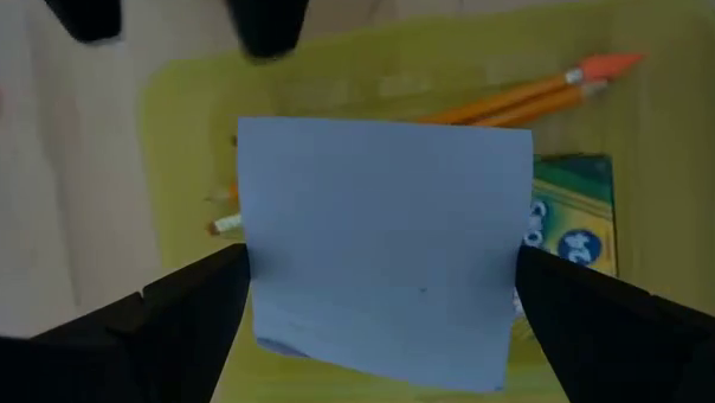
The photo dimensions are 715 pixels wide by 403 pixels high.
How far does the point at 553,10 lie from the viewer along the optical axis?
0.550ft

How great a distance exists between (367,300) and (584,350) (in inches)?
2.12

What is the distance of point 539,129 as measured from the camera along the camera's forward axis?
6.82 inches

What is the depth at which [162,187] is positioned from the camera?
7.63 inches

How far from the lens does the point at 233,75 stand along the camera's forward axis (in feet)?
0.60

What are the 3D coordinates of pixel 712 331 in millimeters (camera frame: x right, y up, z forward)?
(57, -21, 62)

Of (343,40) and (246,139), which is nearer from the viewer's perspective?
(246,139)

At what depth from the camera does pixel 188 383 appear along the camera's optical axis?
7.4 centimetres

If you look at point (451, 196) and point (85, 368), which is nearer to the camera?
point (85, 368)

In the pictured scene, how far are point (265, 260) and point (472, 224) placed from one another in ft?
0.19

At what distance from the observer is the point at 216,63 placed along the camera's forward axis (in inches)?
7.23

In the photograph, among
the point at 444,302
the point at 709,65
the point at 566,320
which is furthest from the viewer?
the point at 709,65

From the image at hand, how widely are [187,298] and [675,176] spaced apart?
0.20 meters

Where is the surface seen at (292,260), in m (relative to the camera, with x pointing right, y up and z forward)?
(-0.018, -0.016, 0.106)

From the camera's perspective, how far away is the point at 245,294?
0.345 ft

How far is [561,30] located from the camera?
168mm

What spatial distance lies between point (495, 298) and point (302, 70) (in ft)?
0.43

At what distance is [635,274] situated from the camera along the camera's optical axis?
0.18 metres

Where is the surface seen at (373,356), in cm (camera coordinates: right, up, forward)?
(0.5, -4.7, 11.5)

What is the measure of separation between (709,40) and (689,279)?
4.14 inches

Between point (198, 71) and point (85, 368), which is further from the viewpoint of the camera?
point (198, 71)

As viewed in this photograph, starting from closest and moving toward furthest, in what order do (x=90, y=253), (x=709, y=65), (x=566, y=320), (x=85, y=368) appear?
1. (x=85, y=368)
2. (x=566, y=320)
3. (x=709, y=65)
4. (x=90, y=253)

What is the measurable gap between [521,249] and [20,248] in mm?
248
